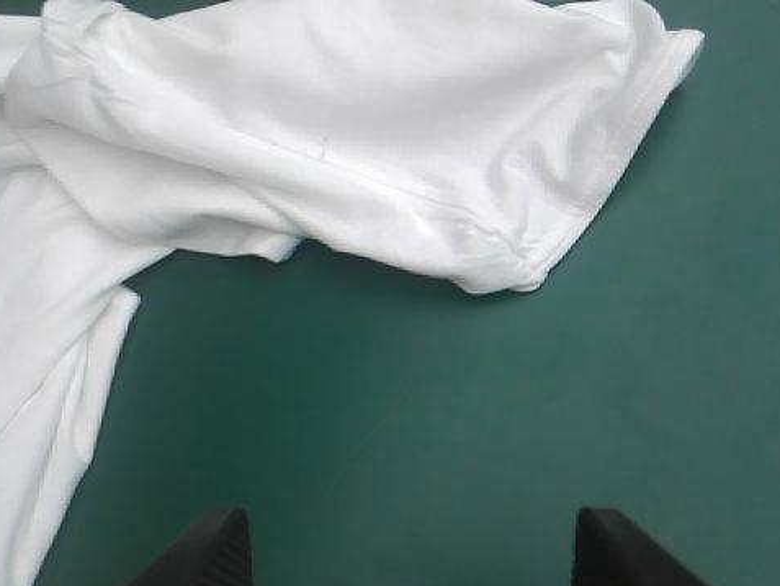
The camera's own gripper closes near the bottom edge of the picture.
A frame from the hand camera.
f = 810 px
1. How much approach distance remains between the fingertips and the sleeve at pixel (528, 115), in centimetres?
25.3
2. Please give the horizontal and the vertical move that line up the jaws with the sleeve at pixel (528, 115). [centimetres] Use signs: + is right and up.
+5.3, +4.7
